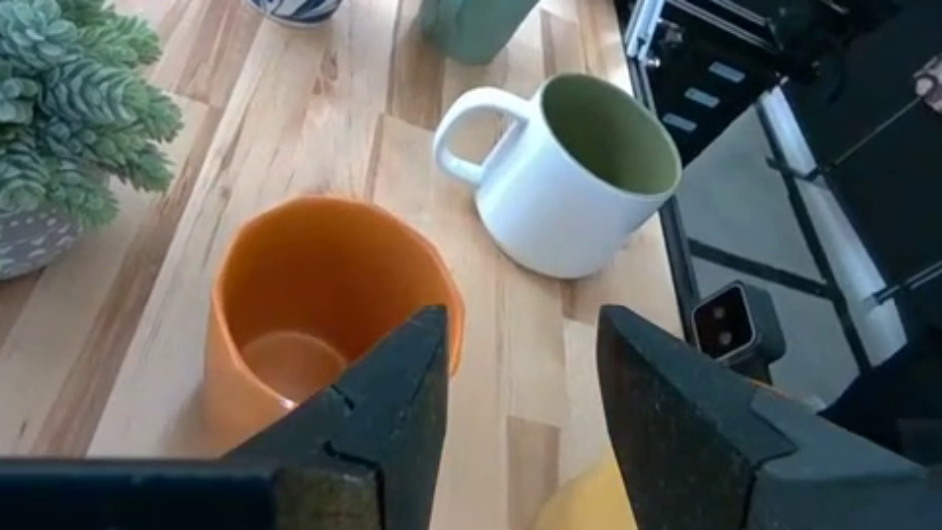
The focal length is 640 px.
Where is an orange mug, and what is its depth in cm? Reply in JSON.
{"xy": [332, 270], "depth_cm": 26.9}
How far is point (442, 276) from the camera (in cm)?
24.3
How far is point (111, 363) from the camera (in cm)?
26.4
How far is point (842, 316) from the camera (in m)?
2.182
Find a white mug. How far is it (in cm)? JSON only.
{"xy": [576, 176], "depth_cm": 33.9}
